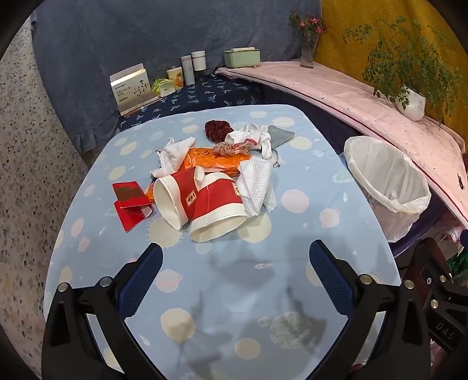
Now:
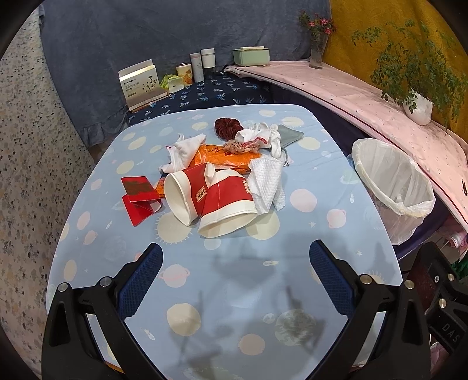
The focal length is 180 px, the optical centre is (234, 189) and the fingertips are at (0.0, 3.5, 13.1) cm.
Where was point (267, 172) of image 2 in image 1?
[256, 174]
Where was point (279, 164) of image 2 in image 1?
[268, 165]
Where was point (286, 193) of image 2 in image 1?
[277, 194]
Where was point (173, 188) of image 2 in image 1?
[163, 193]
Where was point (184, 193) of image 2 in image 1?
[174, 198]
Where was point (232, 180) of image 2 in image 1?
[221, 183]
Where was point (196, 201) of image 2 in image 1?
[186, 205]
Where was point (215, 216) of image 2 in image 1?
[205, 220]
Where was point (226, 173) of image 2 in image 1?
[215, 176]
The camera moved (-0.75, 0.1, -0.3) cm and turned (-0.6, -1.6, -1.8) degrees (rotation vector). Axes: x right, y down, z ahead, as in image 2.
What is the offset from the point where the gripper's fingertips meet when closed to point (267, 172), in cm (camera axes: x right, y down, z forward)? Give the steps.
In image 1: (256, 174)
Lens distortion: small
Corrected for the turn = (256, 174) rotated by (0.6, 1.6, 1.8) degrees = (262, 173)
Shift in x = 262 - 267 = -5 px, too small to triangulate
Depth by eye ~ 24.2 cm
Right of the camera = (x - centre x) * depth / focal length = (267 - 234) * 24.2 / 180 = 4.4 cm
Down from the camera = (y - centre y) * depth / focal length = (172 - 189) * 24.2 / 180 = -2.3 cm
From the fingertips = (right, down, depth) - fingertips = (4.4, -2.3, 24.2) - (0.0, 3.5, 13.1) = (4.4, -5.8, 11.1) cm
Would closing now pinch that exact spot? no
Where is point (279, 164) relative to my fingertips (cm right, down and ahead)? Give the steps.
In image 1: (268, 165)
Lens distortion: small
Corrected for the turn = (268, 165) rotated by (0.6, 1.6, 1.8) degrees = (274, 164)
Shift in x = 274 - 279 = -5 px, too small to triangulate
Depth by eye ~ 23.3 cm
Right of the camera ~ 6.0 cm
Down from the camera ~ -3.3 cm
From the fingertips = (right, down, depth) - fingertips = (6.0, -3.3, 23.3) - (0.0, 3.5, 13.1) = (6.0, -6.8, 10.2) cm
Would closing now pinch that exact spot? no
